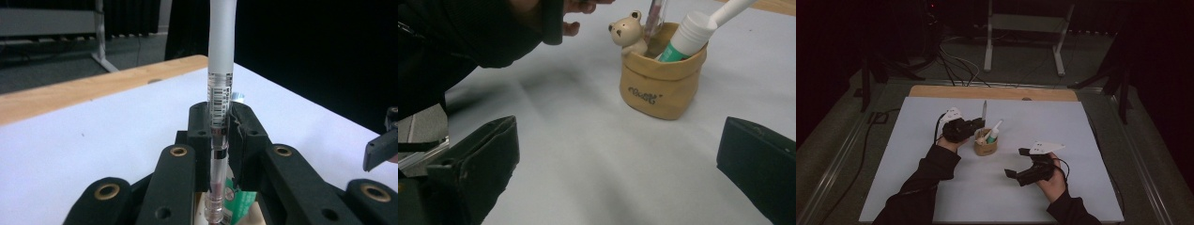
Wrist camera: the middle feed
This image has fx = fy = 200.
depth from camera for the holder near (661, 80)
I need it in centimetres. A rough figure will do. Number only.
18
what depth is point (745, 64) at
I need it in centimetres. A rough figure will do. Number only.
25
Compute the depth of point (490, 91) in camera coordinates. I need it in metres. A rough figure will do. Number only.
0.33
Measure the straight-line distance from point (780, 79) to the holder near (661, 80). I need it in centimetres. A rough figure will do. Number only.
16
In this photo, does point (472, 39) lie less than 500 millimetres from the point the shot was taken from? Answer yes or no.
Yes
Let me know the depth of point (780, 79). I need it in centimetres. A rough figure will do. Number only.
23
